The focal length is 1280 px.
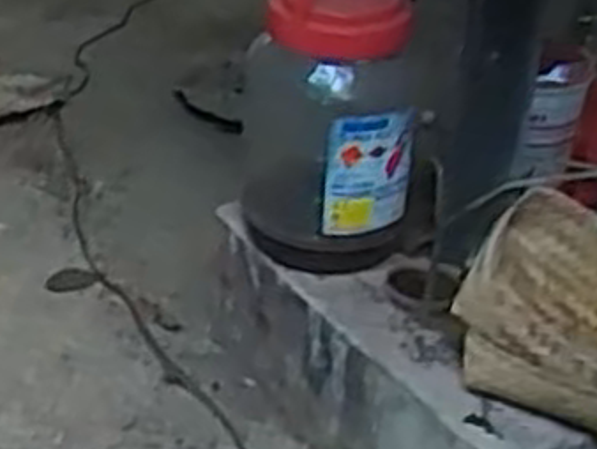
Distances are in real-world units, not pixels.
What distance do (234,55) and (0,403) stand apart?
126.3 centimetres

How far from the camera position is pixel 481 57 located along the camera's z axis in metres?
1.556

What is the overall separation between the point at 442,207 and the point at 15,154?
3.094 feet

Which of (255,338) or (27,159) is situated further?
(27,159)

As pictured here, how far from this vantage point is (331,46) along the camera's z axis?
1.520m

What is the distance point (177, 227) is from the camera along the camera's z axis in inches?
80.71

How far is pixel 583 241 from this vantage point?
158.2 cm

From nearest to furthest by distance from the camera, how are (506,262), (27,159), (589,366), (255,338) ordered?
(589,366), (506,262), (255,338), (27,159)

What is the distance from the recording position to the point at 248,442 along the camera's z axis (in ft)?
5.632

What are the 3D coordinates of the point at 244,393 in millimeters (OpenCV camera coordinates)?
(-77, 237, 1820)

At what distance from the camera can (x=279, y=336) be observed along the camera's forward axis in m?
1.734

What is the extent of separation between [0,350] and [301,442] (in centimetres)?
45.7

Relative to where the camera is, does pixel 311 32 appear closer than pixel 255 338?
Yes

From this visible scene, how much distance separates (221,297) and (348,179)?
1.090 ft

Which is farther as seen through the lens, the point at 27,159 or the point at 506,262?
the point at 27,159

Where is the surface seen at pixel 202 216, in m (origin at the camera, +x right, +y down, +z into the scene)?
(-0.155, -0.013, 2.055)

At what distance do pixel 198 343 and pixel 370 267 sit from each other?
12.26 inches

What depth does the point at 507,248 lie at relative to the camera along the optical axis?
1.610 meters

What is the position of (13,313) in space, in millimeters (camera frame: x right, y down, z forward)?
(-434, 136, 1932)

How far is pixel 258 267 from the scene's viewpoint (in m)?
1.734

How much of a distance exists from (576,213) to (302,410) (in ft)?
1.473

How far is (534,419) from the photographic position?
1.470 metres

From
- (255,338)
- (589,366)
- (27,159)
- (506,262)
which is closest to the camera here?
(589,366)
